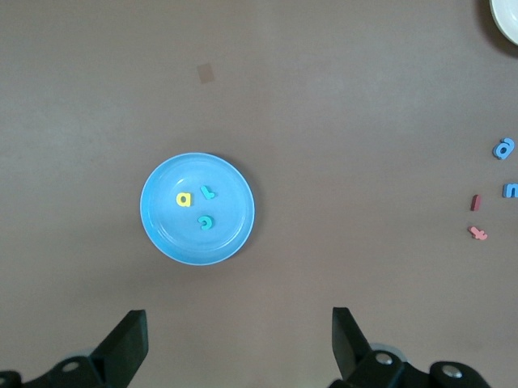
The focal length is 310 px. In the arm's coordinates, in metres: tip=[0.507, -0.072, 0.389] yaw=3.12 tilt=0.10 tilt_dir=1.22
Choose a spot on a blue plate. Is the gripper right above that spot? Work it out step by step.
Blue plate: pixel (202, 234)
Spot straight below the gripper: (263, 191)
Offset right in the picture ≈ -0.110 m
Offset up in the picture ≈ -0.075 m
Picture right, in the arm's axes = (cos(yaw), sin(yaw)) = (cos(3.12), sin(3.12)) = (-1.000, 0.022)
Picture up, in the arm's axes = (-sin(yaw), cos(yaw)) = (-0.022, -1.000)
Move = offset right × picture right + offset up × picture up = -0.110 × (-1.000, 0.022) + (-0.075) × (-0.022, -1.000) = (0.112, 0.073) m
New position = tip + move = (0.507, -0.072) + (0.112, 0.073) = (0.619, 0.001) m
Distance to move = √(0.112² + 0.073²) = 0.134 m
Lined up (within 0.02 m)? 0.134 ≥ 0.02, so no
